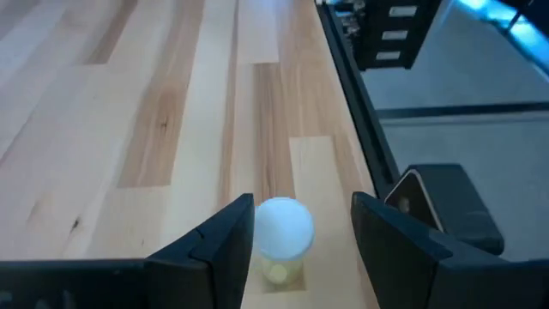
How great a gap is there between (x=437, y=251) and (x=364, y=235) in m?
0.03

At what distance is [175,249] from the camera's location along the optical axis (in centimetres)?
6.3

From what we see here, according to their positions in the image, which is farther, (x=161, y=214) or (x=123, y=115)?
(x=123, y=115)

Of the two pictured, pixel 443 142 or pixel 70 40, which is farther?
pixel 443 142

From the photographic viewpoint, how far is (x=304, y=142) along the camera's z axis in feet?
0.72

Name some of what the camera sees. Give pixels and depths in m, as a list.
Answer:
- pale bottle (281, 233): 0.109 m

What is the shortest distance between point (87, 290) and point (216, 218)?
0.149 feet

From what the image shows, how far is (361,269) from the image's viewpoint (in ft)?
0.53

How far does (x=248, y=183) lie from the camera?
0.649 feet

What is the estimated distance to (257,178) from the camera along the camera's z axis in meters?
0.20

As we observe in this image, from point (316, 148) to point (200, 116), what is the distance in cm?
10.4

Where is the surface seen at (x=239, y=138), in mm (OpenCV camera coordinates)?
(-30, -15, 223)

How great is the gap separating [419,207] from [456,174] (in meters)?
0.02

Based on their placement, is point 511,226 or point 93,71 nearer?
point 93,71

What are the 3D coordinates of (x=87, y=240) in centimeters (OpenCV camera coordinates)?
(-12.0, 5.3, 17.4)

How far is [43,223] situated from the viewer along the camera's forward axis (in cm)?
18.1

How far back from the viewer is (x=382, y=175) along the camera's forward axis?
0.648 feet

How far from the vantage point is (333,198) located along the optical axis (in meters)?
0.19
